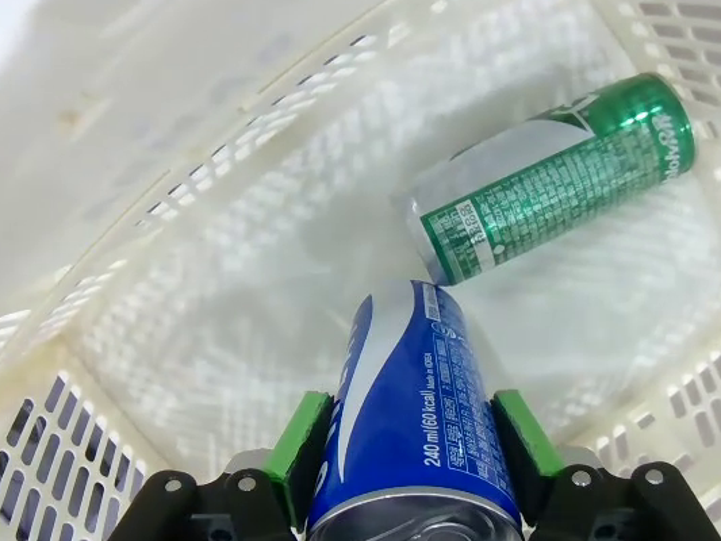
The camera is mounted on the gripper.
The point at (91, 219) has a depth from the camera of 12.5cm.
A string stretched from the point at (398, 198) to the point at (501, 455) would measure 14.7cm.
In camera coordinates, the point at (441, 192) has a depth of 19.1cm.
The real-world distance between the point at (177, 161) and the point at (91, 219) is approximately 3.3cm.
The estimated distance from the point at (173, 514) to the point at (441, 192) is 15.0cm.
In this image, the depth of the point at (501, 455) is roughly 11.2cm.
